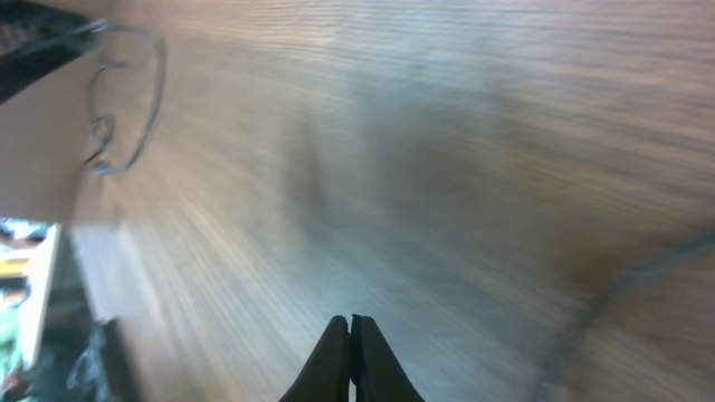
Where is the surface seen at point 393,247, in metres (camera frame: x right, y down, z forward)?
(0.017, 0.021, 0.158)

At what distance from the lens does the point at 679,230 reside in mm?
95

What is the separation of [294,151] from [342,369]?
0.531 ft

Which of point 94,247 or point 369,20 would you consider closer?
point 369,20

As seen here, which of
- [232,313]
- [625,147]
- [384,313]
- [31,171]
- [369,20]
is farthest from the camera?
[31,171]

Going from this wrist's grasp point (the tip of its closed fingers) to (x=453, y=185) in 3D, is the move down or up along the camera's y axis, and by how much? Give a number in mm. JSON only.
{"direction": "up", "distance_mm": 40}

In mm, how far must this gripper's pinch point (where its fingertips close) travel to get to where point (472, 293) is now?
57

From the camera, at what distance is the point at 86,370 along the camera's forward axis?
399 millimetres

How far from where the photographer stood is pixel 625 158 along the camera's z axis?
104 mm

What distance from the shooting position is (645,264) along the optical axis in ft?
0.324

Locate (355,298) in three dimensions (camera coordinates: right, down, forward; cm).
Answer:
(0.1, 4.7, 17.1)

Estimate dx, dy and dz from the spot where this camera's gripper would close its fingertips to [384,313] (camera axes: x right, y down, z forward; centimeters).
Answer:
(1.4, 1.5, 6.4)

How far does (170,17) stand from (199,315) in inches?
12.53

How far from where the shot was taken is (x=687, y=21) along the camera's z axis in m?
0.098

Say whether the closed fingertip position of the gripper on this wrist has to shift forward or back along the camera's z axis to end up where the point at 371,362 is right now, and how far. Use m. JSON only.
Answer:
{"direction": "back", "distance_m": 0.028}

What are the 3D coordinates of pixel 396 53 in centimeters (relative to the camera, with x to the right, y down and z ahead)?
(1.9, -6.8, 16.7)

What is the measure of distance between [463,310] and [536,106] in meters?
0.077

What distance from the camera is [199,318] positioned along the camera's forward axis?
28.0 centimetres

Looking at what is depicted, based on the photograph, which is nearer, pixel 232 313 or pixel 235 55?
pixel 232 313

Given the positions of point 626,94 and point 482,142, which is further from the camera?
point 482,142

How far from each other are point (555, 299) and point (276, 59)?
0.208 metres

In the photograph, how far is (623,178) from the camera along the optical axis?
0.104 metres

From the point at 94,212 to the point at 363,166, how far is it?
1.850 ft

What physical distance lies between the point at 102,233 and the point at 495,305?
0.561 m

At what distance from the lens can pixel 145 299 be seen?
0.366 metres

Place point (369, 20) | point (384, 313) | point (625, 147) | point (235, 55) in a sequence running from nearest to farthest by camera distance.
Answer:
point (625, 147) < point (384, 313) < point (369, 20) < point (235, 55)

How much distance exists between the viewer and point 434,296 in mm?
143
